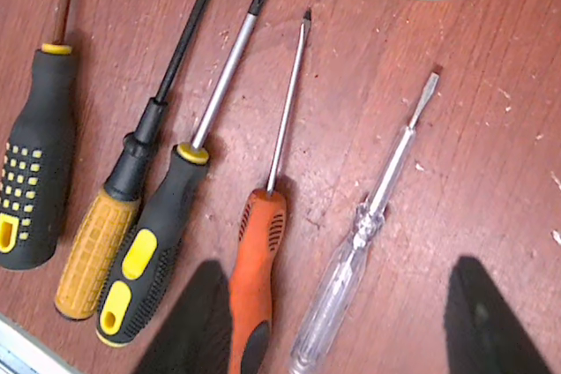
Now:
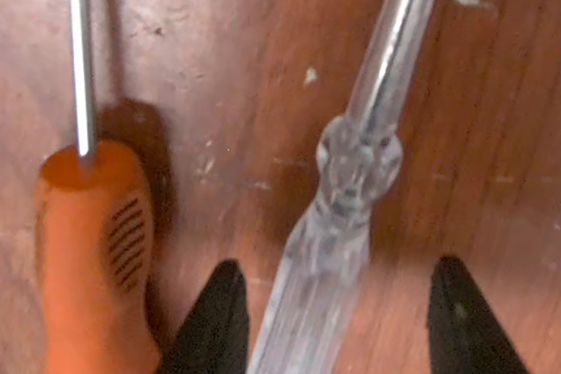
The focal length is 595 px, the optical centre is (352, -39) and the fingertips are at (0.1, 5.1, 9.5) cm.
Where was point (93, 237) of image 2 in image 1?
[266, 221]
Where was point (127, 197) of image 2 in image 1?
[279, 211]
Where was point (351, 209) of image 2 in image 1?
[358, 243]
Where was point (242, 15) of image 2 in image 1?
[336, 153]
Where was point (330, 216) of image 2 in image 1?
[352, 245]
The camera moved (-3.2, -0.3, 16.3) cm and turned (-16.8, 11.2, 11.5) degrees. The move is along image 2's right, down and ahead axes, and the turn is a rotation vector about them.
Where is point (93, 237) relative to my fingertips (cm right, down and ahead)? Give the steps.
In image 1: (266, 221)
Lens distortion: small, but non-square pixels can throw off triangulation
Estimated depth ≈ 9.2 cm
Right of the camera ≈ -4.0 cm
Down from the camera ≈ 4.0 cm
Offset = (right, down, depth) - fingertips = (-4.0, 4.0, 9.2) - (0.1, 5.1, 9.5) = (-4.1, -1.1, -0.3) cm
If I closed now, would that point be between the fingertips? maybe
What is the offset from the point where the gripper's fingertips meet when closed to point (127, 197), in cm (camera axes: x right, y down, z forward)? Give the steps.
In image 1: (279, 211)
Lens distortion: small, but non-square pixels can throw off triangulation
Estimated depth ≈ 9.4 cm
Right of the camera ≈ -3.6 cm
Down from the camera ≈ 3.5 cm
Offset = (right, down, depth) - fingertips = (-3.6, 3.5, 9.4) - (0.1, 5.1, 9.5) = (-3.7, -1.6, -0.1) cm
If I closed now, would that point be between the fingertips? maybe
